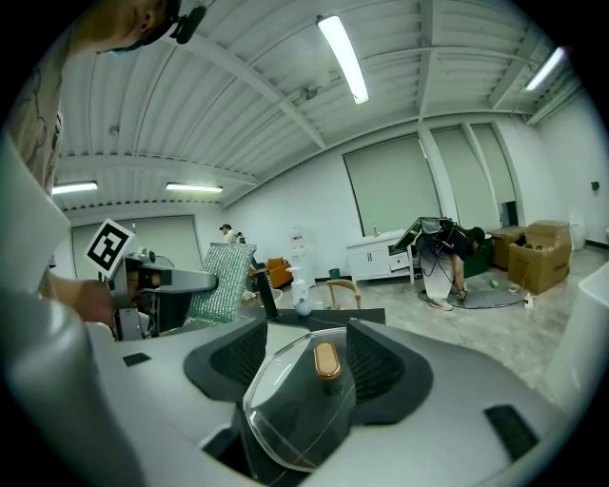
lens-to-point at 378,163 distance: 7.6 ft.
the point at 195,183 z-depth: 8.8 ft.
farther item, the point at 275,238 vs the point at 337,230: The point at 275,238.
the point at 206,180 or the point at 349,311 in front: The point at 349,311.
